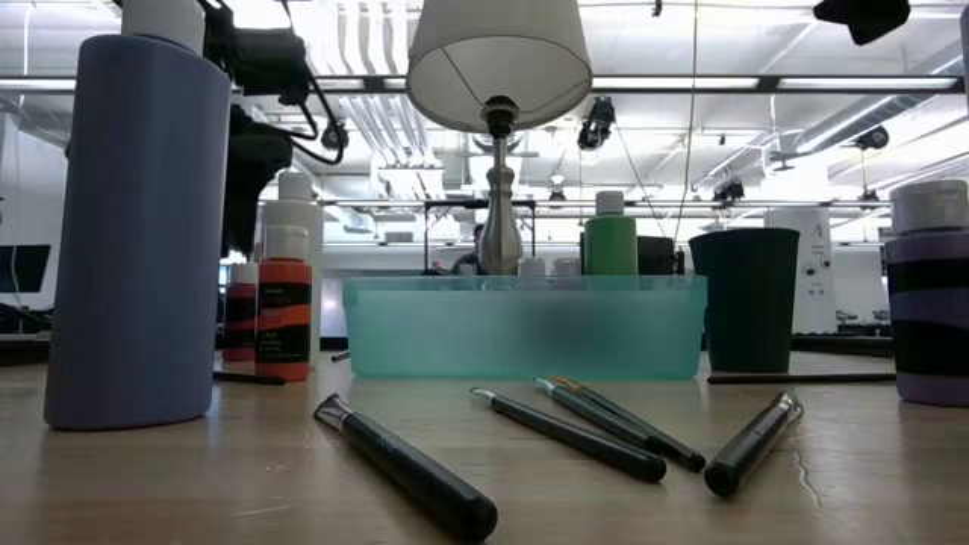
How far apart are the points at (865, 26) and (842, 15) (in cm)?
3.6
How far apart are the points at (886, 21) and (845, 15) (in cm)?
4.2
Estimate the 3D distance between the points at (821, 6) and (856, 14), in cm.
3.2
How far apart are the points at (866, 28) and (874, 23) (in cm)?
0.8
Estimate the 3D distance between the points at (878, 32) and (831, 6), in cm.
7.2
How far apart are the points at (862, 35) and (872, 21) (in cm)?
5.2
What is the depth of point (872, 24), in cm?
42.8
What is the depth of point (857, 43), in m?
0.468
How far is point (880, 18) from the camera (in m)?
0.420
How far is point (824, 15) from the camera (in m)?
0.413
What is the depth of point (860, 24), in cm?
42.7
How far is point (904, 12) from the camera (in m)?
0.435
